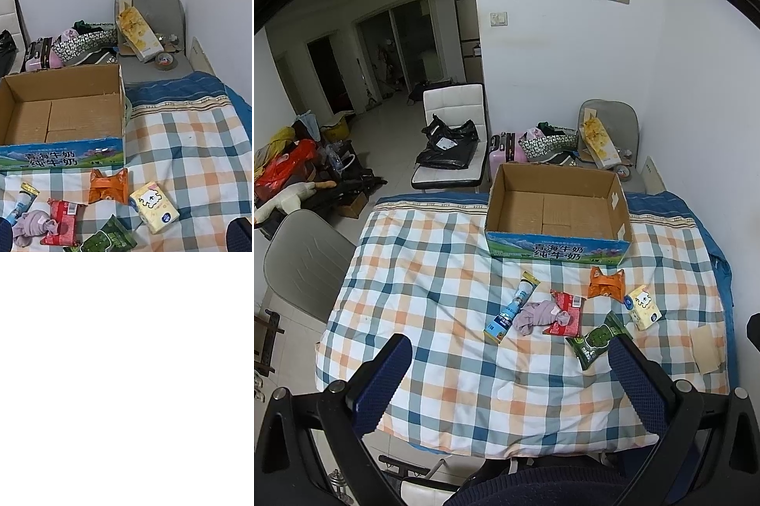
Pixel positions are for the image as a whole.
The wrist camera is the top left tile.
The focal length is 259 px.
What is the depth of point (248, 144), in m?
0.589
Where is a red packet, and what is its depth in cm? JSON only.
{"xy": [62, 222], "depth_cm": 51.1}
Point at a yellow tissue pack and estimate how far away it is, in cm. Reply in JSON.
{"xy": [155, 206], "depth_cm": 51.5}
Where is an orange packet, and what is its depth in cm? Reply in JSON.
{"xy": [108, 186], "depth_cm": 54.4}
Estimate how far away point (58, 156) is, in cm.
56.5
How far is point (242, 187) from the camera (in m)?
0.551
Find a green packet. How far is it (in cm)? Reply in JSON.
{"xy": [100, 247], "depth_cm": 47.5}
